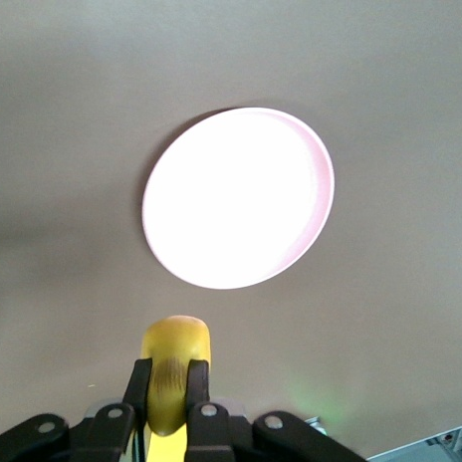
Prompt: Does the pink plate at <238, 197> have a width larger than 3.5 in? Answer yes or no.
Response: yes

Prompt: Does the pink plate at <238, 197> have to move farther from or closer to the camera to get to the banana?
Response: closer

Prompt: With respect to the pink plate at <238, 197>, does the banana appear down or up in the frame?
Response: down

